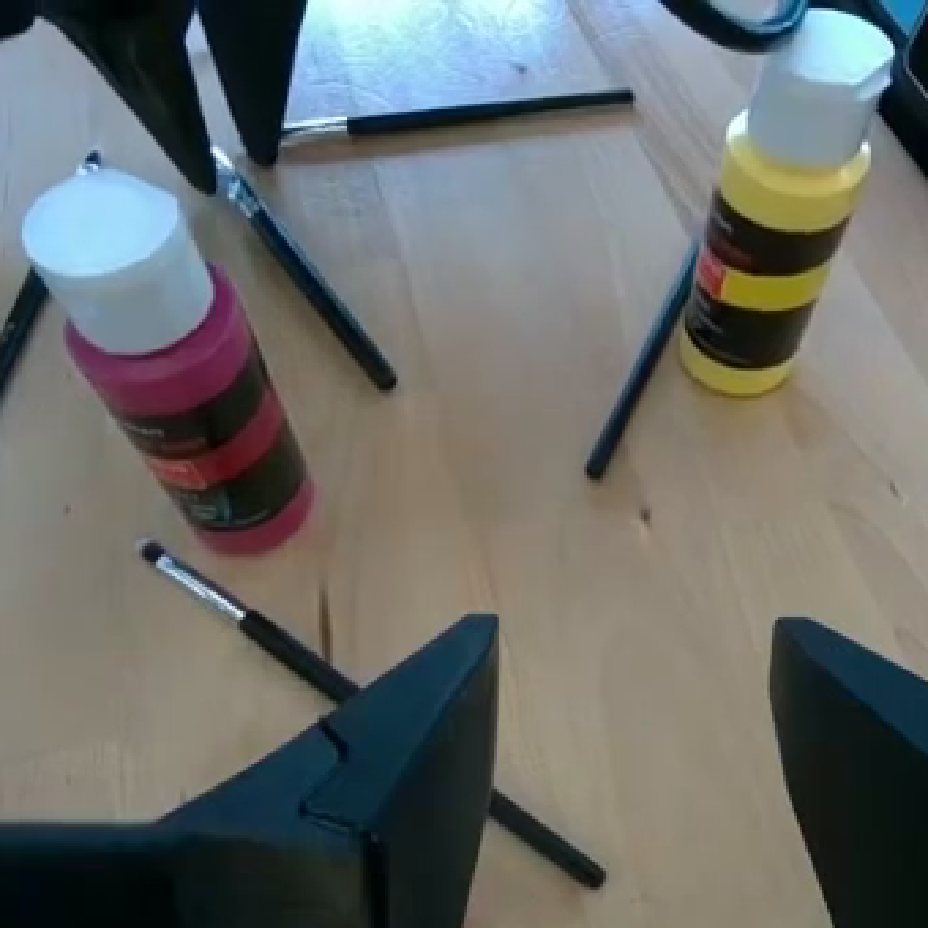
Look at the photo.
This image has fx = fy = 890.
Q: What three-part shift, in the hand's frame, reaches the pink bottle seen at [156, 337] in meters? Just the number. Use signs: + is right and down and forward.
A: -0.084, -0.028, +0.067
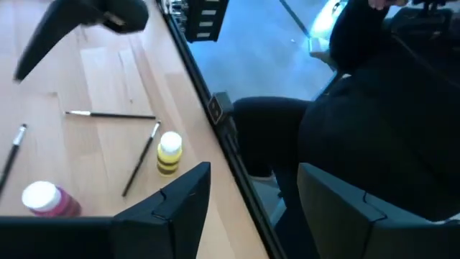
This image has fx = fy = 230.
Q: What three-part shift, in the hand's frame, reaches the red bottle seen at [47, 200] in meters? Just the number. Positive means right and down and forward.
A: -0.198, +0.089, +0.098
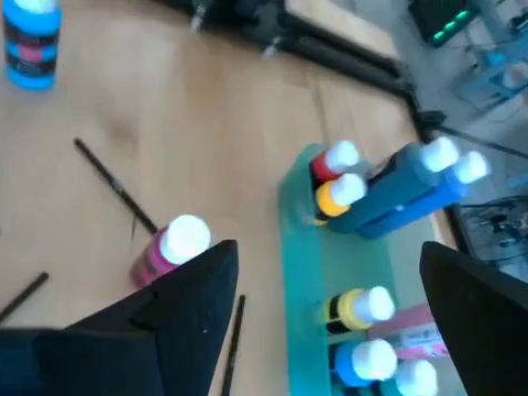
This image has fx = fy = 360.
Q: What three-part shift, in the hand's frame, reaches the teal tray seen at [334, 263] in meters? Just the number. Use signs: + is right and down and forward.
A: +0.029, +0.162, +0.262
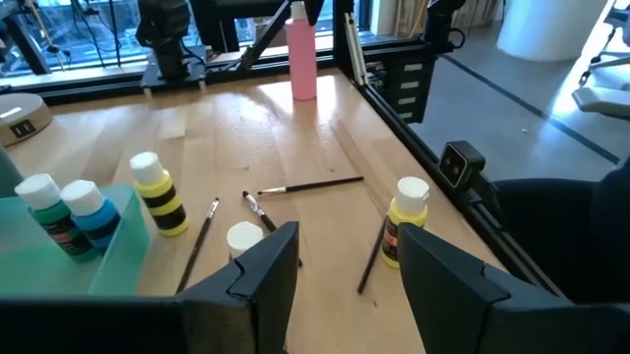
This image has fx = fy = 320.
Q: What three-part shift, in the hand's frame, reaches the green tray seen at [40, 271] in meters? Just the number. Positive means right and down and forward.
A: -0.301, +0.148, +0.180
